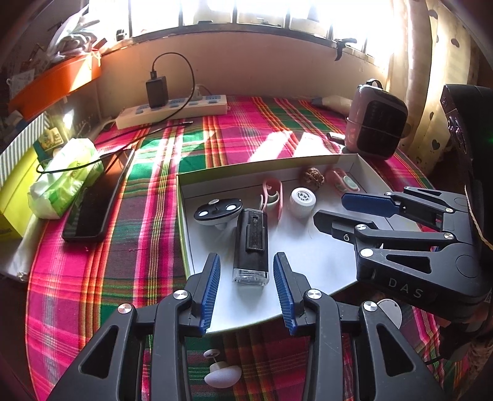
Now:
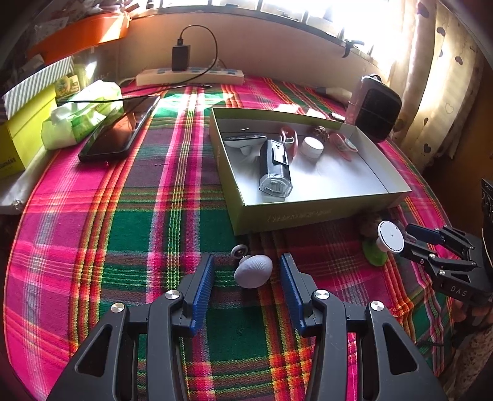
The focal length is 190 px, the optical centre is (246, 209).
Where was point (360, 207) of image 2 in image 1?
[356, 282]
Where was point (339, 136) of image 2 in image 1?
[336, 173]
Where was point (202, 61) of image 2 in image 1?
[183, 89]
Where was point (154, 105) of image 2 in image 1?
[128, 162]
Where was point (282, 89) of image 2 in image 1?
[272, 110]
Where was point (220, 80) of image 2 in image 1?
[201, 113]
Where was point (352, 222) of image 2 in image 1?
[347, 294]
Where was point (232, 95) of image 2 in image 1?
[213, 132]
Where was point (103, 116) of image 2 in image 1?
[81, 181]
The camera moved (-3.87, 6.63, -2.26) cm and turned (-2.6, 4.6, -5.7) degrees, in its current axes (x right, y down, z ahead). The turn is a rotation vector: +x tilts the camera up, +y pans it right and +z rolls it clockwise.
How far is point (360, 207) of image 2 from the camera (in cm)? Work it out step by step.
Same point in image 1: (356, 282)
Lens distortion: too large to triangulate
Depth ~ 16.6 cm
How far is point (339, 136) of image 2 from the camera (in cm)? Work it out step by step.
Same point in image 1: (336, 173)
Lens distortion: too large to triangulate
Depth ~ 24.5 cm
